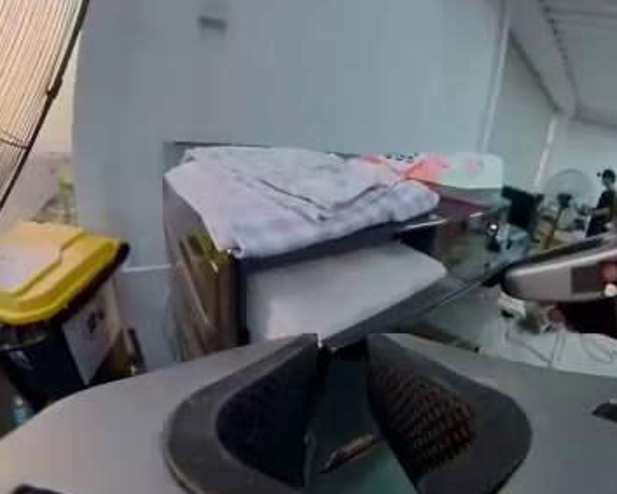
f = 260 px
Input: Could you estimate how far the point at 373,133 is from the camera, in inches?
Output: 43.9 in.
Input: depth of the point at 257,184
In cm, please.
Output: 19.8 cm.
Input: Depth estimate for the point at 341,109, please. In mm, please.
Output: 974 mm.
